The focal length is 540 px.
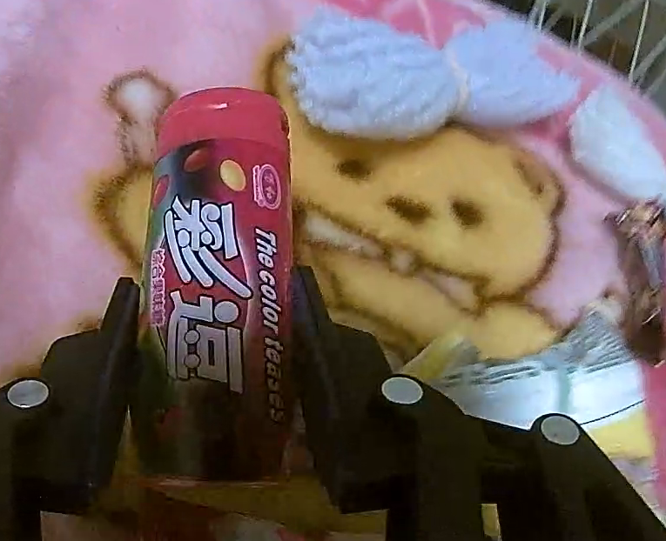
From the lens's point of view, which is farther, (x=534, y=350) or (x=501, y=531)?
(x=534, y=350)

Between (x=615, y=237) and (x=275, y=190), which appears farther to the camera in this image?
(x=615, y=237)

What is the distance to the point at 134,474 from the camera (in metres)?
0.098

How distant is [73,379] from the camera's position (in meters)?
0.081

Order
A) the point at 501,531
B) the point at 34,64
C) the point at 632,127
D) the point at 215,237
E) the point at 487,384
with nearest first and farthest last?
the point at 501,531 → the point at 215,237 → the point at 487,384 → the point at 34,64 → the point at 632,127

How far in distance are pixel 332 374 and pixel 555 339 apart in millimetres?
126

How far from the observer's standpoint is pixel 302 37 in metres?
0.176

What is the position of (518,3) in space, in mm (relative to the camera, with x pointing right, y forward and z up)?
(538, 1263, 678)

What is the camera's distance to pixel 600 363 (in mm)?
148

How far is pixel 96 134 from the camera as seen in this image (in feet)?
0.524

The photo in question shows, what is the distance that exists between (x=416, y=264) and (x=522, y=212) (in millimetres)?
65

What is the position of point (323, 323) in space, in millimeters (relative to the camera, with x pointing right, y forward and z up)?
(-2, 104, -10)

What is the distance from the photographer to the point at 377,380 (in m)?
0.092

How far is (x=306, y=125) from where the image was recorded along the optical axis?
195 millimetres

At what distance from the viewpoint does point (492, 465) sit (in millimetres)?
80

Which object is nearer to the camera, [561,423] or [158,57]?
[561,423]

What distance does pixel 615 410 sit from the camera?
0.143 m

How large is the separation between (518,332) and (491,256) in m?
0.031

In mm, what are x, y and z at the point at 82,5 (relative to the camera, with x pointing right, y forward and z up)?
(-101, 183, 108)

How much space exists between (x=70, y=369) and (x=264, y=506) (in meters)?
0.054

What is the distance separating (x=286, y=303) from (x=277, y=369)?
1.4 centimetres

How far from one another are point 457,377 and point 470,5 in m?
0.247

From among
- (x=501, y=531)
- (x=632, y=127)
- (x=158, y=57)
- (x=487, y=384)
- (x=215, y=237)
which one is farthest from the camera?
(x=632, y=127)
